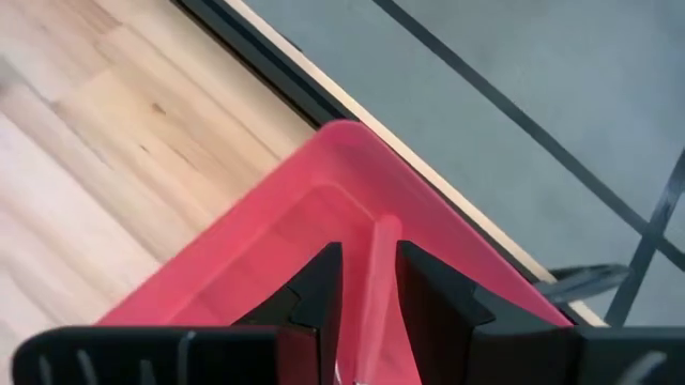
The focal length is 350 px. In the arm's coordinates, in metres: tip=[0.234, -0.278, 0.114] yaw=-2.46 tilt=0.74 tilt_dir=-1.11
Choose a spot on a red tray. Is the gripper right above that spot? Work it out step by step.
Red tray: pixel (344, 194)
Spot straight below the gripper: (319, 288)
Error right in the picture ≈ 0.015 m
Error up in the picture ≈ 0.063 m
Picture right, in the arm's axes = (cos(yaw), sin(yaw)) = (cos(-2.46), sin(-2.46)) = (-0.777, -0.630)
Picture up, in the arm's axes = (-sin(yaw), cos(yaw)) = (0.630, -0.777)
Move = error right × picture right + error up × picture up = 0.015 × (-0.777, -0.630) + 0.063 × (0.630, -0.777) = (0.028, -0.058) m
New position = tip + move = (0.234, -0.278) + (0.028, -0.058) = (0.262, -0.336) m
Distance to move = √(0.028² + (-0.058)²) = 0.064 m
Lined up (within 0.02 m)? 0.064 ≥ 0.02, so no
